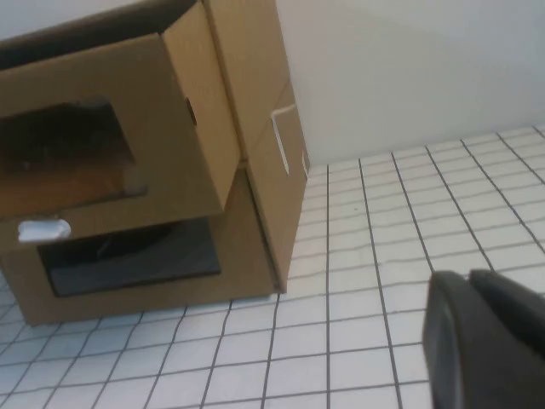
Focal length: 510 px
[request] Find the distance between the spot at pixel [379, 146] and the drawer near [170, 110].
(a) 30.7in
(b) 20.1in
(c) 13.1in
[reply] (b) 20.1in
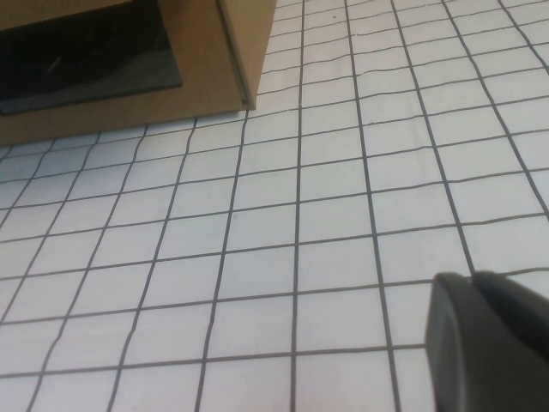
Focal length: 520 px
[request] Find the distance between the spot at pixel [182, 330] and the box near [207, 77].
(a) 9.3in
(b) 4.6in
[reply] (a) 9.3in
